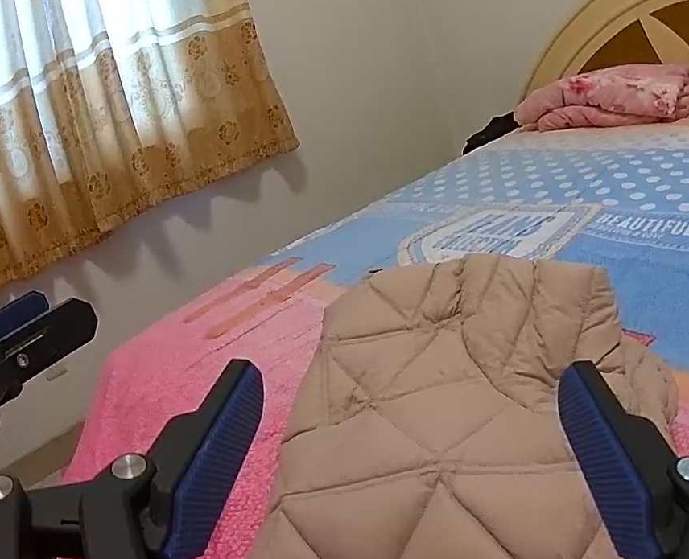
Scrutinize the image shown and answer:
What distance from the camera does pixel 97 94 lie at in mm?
1372

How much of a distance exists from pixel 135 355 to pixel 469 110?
2.038 m

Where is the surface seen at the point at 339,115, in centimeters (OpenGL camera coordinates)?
(-3.2, 70.1, -204.2)

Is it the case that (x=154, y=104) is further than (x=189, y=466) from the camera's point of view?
Yes

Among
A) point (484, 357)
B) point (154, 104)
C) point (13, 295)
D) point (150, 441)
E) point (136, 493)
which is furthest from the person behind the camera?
point (154, 104)

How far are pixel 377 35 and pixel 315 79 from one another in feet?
1.419

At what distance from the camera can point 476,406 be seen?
0.299 meters

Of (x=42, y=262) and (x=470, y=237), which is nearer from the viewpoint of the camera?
(x=470, y=237)

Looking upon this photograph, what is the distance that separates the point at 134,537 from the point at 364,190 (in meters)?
2.163

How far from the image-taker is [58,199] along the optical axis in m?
1.347

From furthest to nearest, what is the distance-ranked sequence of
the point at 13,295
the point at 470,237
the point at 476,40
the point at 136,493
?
the point at 476,40 > the point at 13,295 > the point at 470,237 > the point at 136,493

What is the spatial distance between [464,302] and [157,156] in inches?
56.41

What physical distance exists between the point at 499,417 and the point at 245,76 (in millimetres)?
1703

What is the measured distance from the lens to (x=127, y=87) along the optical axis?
1.442 metres

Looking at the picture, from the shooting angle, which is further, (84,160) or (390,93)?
(390,93)

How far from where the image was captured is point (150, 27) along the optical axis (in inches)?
57.19

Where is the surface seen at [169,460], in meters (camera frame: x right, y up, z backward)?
(-0.035, -0.036, -0.089)

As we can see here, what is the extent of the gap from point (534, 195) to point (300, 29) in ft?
4.553

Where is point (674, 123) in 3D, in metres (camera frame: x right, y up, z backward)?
(0.915, 0.427, -1.105)

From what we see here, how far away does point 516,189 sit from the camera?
1.014 meters

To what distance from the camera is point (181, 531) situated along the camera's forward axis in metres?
0.077

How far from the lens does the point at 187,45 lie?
5.092 ft

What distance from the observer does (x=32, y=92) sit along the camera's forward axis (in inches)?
48.86
